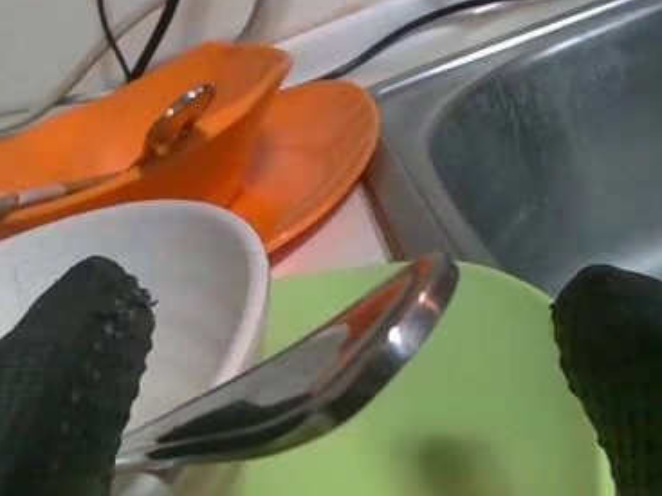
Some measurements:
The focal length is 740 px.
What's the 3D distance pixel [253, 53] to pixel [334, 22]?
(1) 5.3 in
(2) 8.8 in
1
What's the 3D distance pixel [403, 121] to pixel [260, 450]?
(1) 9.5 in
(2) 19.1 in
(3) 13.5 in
3
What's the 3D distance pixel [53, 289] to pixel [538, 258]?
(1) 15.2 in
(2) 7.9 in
1
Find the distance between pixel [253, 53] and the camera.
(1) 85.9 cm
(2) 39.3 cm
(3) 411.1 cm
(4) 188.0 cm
2
